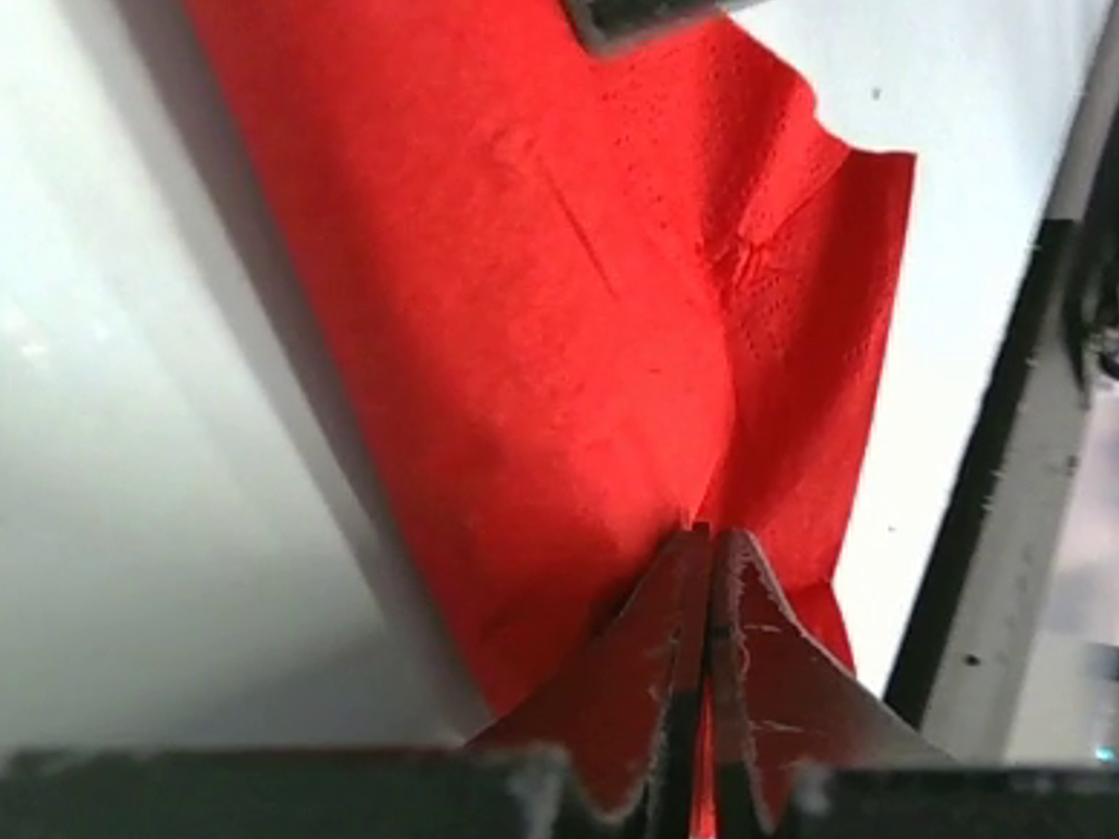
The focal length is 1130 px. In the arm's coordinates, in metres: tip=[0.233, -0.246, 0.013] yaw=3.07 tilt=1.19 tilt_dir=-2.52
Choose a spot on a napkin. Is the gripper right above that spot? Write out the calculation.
Napkin: pixel (503, 217)
Where the gripper would land: (621, 543)
Gap right in the picture ~ -0.043 m
Gap up in the picture ~ 0.047 m
Picture right, in the arm's axes = (cos(yaw), sin(yaw)) = (cos(3.07), sin(3.07)) = (-0.997, 0.072)
Picture up, in the arm's axes = (-sin(yaw), cos(yaw)) = (-0.072, -0.997)
Move = gap right * picture right + gap up * picture up = -0.043 * (-0.997, 0.072) + 0.047 * (-0.072, -0.997) = (0.039, -0.050) m
Target = tip + move = (0.233, -0.246) + (0.039, -0.050) = (0.272, -0.296) m
Distance to move = sqrt(0.039**2 + (-0.050)**2) = 0.063 m
Lined up (within 0.02 m)? 0.063 >= 0.02, so no
